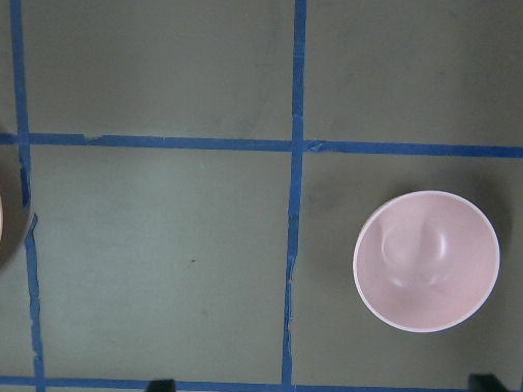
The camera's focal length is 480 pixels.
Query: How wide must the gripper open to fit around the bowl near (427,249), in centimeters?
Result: Just about 12.2 centimeters.
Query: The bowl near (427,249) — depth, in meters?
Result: The camera is 0.449 meters from the bowl near (427,249).
